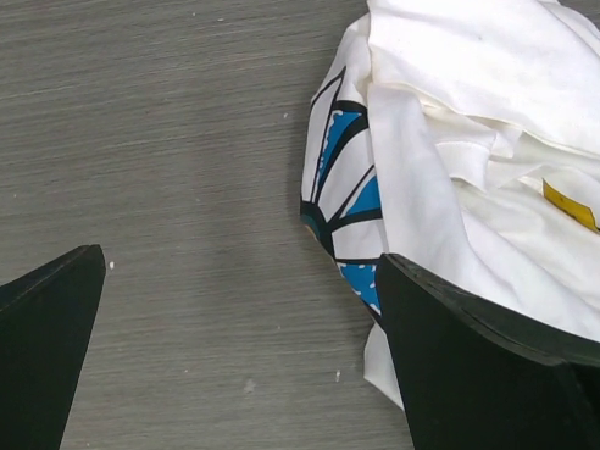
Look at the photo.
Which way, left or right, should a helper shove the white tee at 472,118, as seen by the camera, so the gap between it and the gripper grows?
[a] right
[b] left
a
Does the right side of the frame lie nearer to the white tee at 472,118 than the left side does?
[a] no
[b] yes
b
